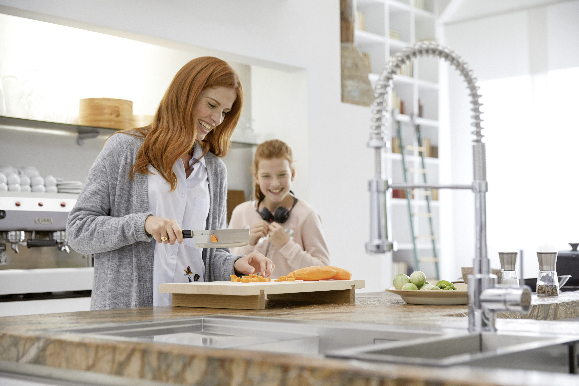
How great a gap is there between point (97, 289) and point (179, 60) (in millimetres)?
2738

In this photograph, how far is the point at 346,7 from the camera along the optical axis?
16.4ft

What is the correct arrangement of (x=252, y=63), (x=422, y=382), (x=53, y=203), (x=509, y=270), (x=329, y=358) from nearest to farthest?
(x=422, y=382)
(x=329, y=358)
(x=509, y=270)
(x=53, y=203)
(x=252, y=63)

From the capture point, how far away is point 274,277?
3.36m

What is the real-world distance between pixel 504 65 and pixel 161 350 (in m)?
6.99

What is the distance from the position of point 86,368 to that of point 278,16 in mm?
3634

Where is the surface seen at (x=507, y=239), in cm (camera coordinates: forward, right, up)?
(694, 244, -52)

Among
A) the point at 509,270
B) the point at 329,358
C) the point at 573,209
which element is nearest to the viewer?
the point at 329,358

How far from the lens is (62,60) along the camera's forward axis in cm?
376

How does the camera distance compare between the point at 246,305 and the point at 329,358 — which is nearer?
the point at 329,358

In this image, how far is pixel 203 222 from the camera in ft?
7.07

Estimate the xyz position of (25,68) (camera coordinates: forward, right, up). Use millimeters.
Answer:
(3498, -1484, 701)

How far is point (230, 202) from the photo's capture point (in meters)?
4.52

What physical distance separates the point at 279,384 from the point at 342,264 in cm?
391

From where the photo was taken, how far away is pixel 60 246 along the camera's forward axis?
339cm

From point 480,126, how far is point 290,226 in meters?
2.22

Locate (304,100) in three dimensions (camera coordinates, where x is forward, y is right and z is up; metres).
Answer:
(4.43, 0.11, 0.66)

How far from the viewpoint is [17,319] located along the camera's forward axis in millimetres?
1397

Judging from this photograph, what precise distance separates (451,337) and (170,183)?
1255mm

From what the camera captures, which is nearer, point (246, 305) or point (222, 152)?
point (246, 305)

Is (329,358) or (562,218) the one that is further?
(562,218)

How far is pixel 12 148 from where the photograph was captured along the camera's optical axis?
3561mm

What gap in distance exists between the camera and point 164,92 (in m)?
4.39
